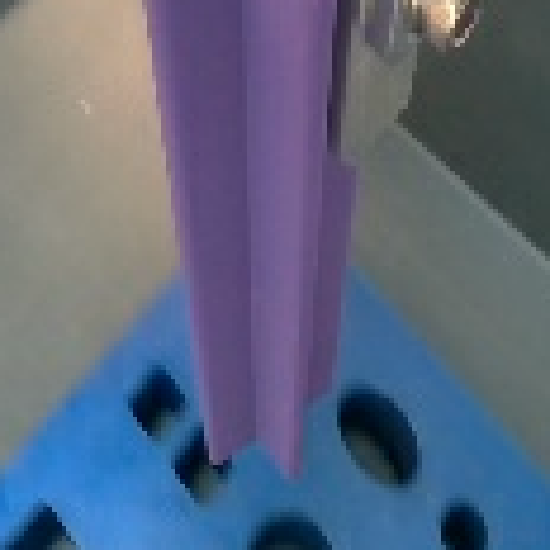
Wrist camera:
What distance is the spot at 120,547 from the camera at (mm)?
344 mm
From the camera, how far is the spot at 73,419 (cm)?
36.4 cm
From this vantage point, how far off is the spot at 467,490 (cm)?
36.0 cm
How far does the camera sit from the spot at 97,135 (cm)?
48.1 cm
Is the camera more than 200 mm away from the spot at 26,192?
yes
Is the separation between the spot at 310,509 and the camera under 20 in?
yes
